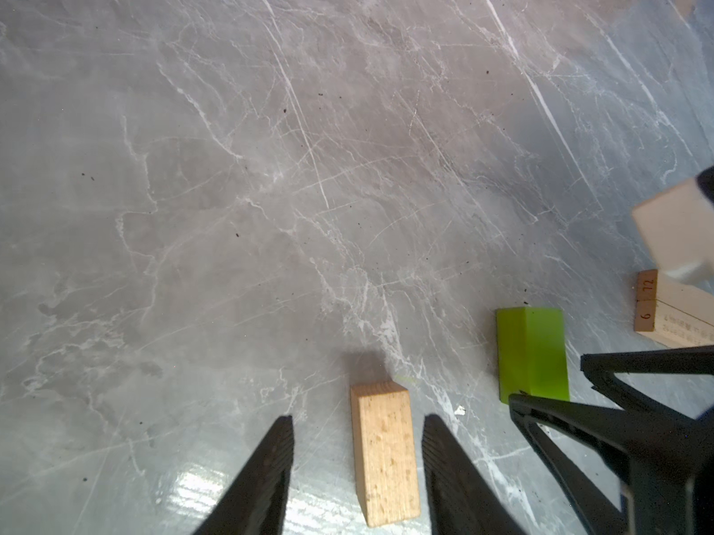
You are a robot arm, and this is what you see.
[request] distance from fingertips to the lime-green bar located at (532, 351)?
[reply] 0.15 m.
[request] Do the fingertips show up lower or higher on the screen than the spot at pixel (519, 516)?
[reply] Higher.
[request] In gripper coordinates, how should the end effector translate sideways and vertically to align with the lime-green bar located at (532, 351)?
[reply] Right: 0.11 m and down: 0.04 m.
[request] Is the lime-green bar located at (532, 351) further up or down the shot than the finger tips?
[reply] Up.
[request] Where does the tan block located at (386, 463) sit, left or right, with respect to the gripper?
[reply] Right.
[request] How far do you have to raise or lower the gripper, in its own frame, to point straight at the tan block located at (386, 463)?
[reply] Down: 0.07 m.
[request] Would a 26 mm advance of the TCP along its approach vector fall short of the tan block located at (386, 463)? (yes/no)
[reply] Yes.
